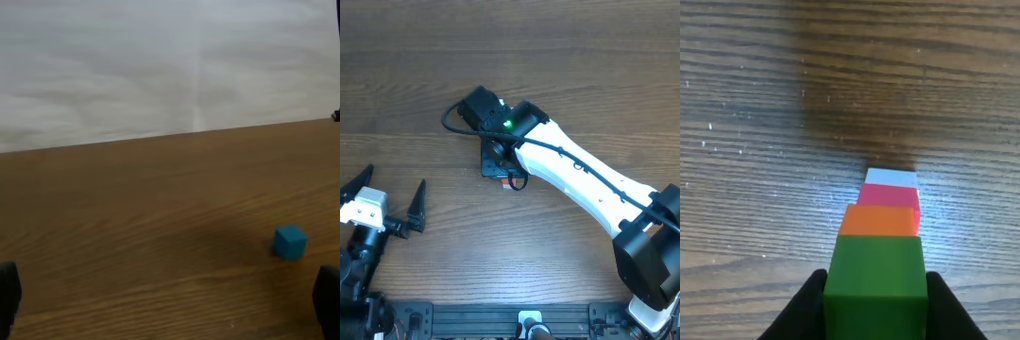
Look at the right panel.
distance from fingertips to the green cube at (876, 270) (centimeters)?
1.5 cm
